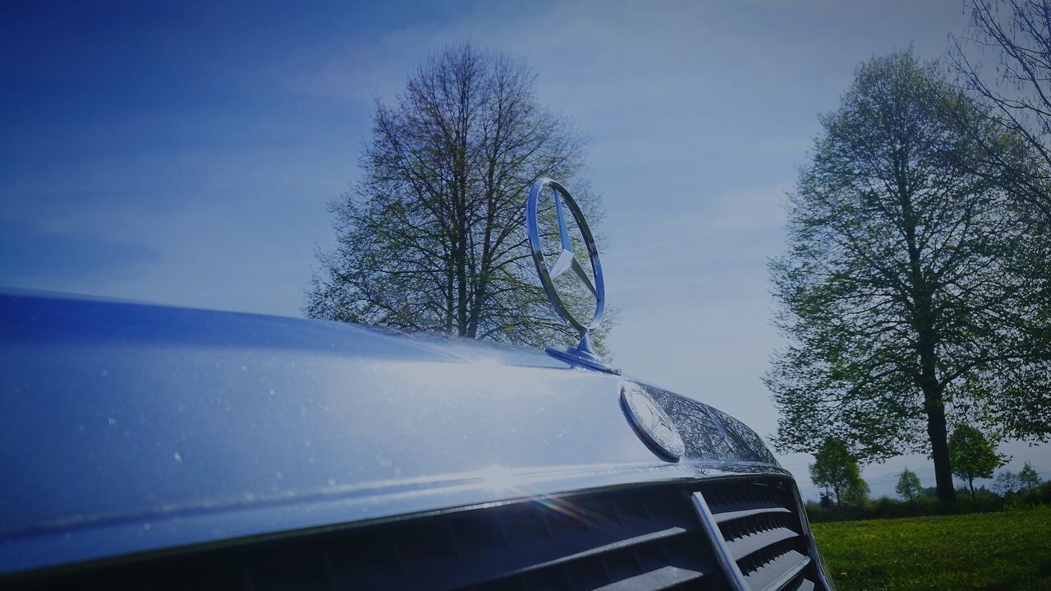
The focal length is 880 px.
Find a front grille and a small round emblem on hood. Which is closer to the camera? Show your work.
Front grille: at (509, 550), depth ≈ 38.1 cm
Small round emblem on hood: at (650, 422), depth ≈ 49.9 cm
Comparison: 38.1 < 49.9
Answer: front grille
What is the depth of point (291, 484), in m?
0.335
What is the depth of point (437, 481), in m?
0.368
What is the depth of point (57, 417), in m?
0.313
